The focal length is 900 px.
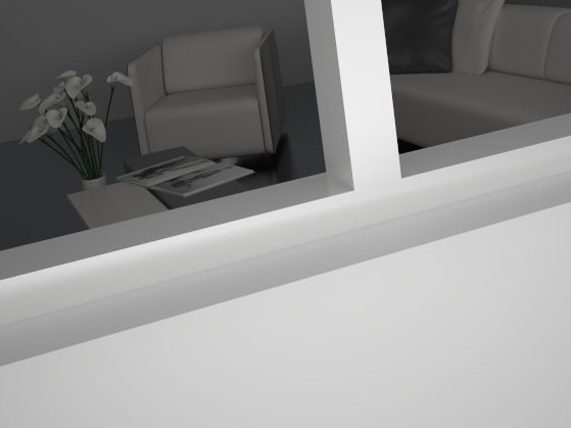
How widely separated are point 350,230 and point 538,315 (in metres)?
0.74

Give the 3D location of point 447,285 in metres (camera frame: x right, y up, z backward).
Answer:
(0.33, -0.14, -1.85)

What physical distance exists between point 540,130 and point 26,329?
882mm

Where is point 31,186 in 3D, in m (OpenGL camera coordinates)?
(-1.47, 0.17, -5.39)

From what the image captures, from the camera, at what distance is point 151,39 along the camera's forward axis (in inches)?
270

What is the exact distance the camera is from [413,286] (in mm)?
1818

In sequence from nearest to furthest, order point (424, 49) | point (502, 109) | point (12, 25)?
point (502, 109), point (424, 49), point (12, 25)

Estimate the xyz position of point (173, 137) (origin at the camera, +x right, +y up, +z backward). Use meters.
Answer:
(-0.63, 0.43, -5.10)

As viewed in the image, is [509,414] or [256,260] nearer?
[256,260]

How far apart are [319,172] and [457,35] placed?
1145mm

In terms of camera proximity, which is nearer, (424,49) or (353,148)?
(353,148)

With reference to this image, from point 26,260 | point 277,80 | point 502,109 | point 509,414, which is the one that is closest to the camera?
point 26,260

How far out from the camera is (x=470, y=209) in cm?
139

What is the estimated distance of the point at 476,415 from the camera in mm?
1950

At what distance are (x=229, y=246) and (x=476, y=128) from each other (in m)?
3.06

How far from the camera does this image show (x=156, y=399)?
169 cm

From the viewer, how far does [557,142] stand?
147 cm

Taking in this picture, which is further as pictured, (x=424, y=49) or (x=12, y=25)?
(x=12, y=25)

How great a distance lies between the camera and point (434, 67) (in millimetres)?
5012

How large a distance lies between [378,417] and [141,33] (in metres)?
5.41

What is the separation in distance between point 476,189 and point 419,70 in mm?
3738

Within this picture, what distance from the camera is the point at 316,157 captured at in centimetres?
510

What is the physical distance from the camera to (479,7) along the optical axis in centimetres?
492
